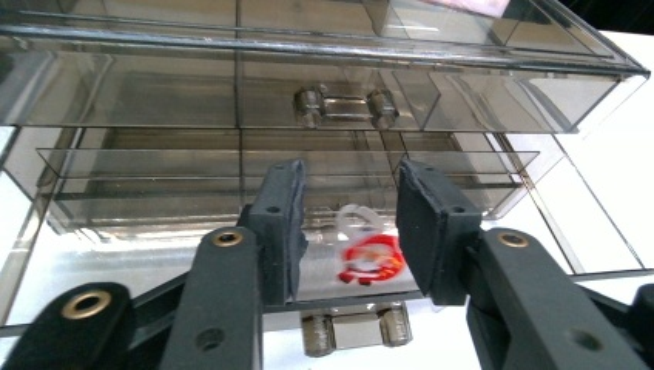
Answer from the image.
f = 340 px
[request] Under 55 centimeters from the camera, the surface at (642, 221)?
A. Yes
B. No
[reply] A
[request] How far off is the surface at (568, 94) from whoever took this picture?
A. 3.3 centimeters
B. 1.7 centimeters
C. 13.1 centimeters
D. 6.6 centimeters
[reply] C
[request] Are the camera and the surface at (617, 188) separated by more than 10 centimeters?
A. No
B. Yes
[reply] B
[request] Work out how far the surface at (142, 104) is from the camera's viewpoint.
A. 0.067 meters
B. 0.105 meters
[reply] B
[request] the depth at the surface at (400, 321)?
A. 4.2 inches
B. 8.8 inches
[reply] A
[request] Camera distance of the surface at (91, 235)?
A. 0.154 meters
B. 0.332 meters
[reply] A
